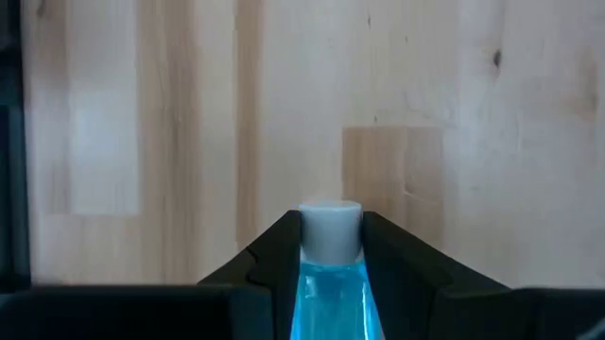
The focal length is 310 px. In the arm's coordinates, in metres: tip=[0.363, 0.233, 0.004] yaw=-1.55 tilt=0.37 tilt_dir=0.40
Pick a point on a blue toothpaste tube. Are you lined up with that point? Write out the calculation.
Blue toothpaste tube: pixel (330, 278)
Spot straight below the gripper: (332, 223)
Offset right in the picture: about 0.000 m
Offset up in the picture: about -0.019 m
Picture right, in the arm's axes = (cos(yaw), sin(yaw)) = (cos(-1.55), sin(-1.55)) = (0.021, -1.000)
Picture up, in the arm's axes = (-sin(yaw), cos(yaw)) = (1.000, 0.021)
Move = offset right * picture right + offset up * picture up = 0.000 * (0.021, -1.000) + (-0.019) * (1.000, 0.021) = (-0.019, 0.000) m
Target = tip + move = (0.363, 0.233) + (-0.019, 0.000) = (0.344, 0.233) m
Distance to move = sqrt((-0.019)^2 + 0.000^2) = 0.019 m
Lined up (within 0.02 m)? 0.019 < 0.02, so yes
